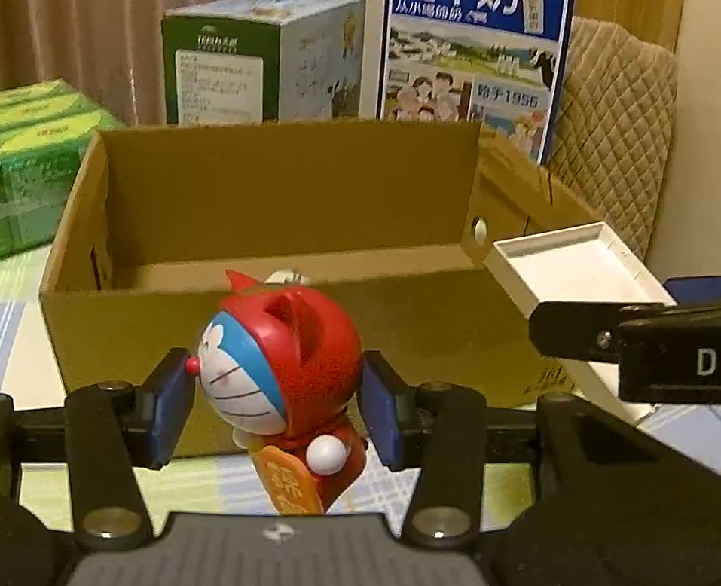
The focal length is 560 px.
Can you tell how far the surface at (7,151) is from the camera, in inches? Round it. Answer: ~16 inches
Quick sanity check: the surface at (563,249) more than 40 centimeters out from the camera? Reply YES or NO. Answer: NO
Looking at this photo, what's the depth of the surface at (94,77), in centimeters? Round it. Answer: ~126 centimeters
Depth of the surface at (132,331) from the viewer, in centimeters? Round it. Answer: ~25 centimeters
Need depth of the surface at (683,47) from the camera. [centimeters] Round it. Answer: ~86 centimeters
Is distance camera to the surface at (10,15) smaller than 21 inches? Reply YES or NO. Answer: NO
